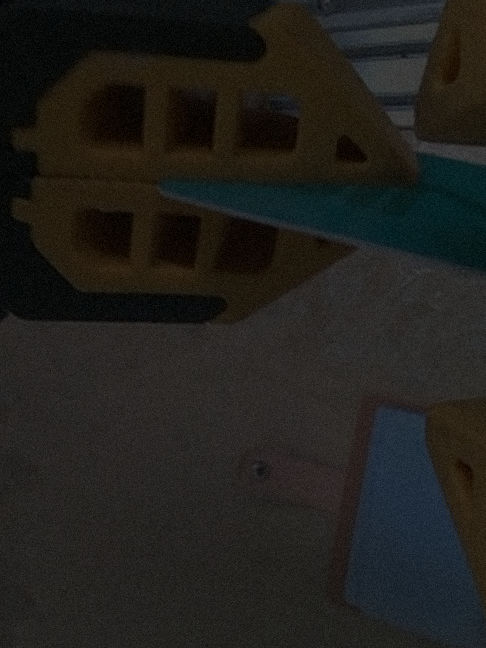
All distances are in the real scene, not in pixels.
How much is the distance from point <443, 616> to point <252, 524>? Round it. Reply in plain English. Going straight from point <443, 616> to point <252, 524> covers 11cm.
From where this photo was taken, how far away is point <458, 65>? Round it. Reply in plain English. Seen from the camera, point <458, 65> lies at a depth of 8cm.
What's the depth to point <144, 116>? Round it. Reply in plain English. Measured from the camera, point <144, 116> is 12cm away.
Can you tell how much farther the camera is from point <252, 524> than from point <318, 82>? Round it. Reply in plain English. Along the optical axis, point <252, 524> is offset behind point <318, 82> by 30cm.
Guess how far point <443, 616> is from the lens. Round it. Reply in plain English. Seen from the camera, point <443, 616> lies at a depth of 34cm.
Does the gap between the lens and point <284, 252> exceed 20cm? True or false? False
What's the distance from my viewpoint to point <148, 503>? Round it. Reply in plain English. Point <148, 503> appears at a camera distance of 44cm.
